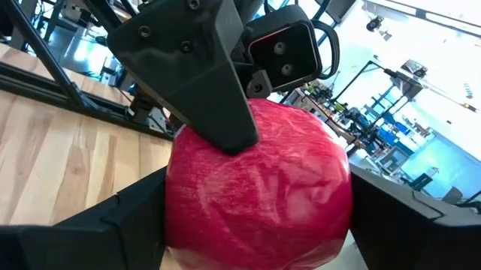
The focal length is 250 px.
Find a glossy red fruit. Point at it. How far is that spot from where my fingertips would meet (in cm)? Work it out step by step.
Where the fingertips would meet: at (263, 174), depth ≈ 10.9 cm
Glossy red fruit: at (259, 202), depth ≈ 7.5 cm
Forward = object depth - fingertip depth = 7.5 - 10.9 = -3.4 cm
Right of the fingertips ≈ -0.4 cm
Down from the fingertips ≈ 0.3 cm
Total distance = √(forward² + right² + down²) = √((-3.4)² + (-0.4)² + 0.3²) = 3.4 cm
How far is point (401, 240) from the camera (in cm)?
6.9
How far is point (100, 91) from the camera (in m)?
0.682
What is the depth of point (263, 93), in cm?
17.3
